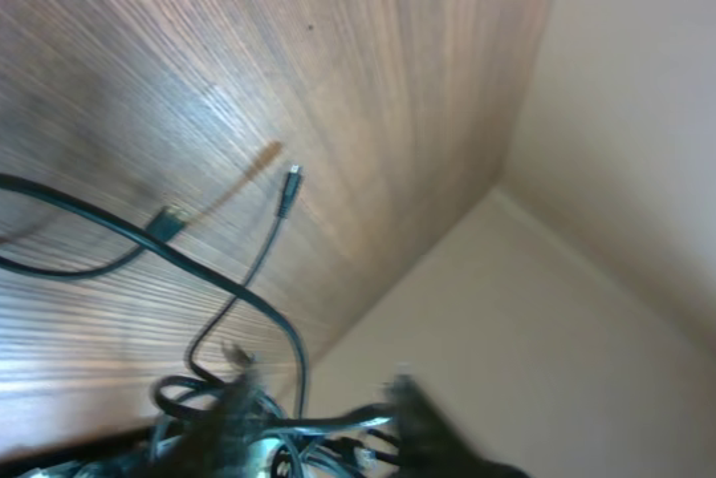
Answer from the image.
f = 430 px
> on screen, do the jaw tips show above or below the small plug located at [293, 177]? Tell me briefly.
In the shot, the jaw tips are below the small plug located at [293, 177].
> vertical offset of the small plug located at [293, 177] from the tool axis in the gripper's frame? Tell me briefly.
Move 4.6 cm down.
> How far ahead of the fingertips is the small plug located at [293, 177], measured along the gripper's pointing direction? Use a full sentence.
The approach-axis offset between the TCP and the small plug located at [293, 177] is 29.7 cm.
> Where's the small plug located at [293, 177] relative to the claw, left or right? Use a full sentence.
For alignment with the small plug located at [293, 177], the direction of travel is left.
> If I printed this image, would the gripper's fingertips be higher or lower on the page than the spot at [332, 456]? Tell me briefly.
In the image, the gripper's fingertips appear higher than the spot at [332, 456].
